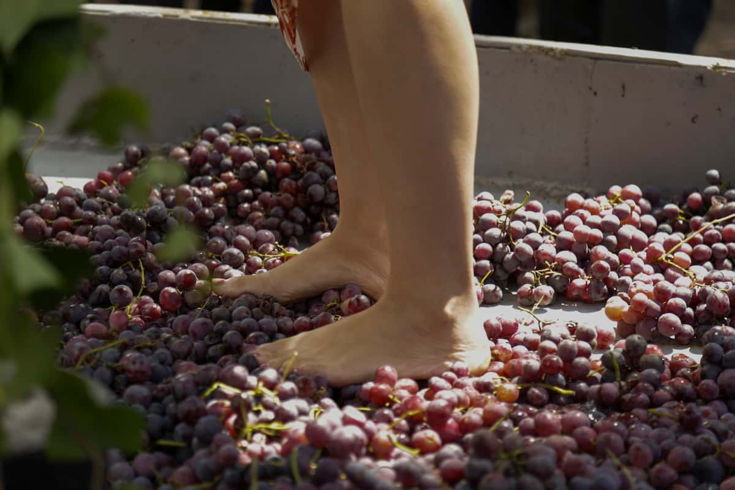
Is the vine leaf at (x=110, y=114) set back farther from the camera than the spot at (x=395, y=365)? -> no
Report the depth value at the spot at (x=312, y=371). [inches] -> 57.7 in
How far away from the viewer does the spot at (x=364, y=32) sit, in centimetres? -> 141.3 cm
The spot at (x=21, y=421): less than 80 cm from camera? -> no
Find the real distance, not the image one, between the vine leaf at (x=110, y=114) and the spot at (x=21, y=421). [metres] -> 0.252 m
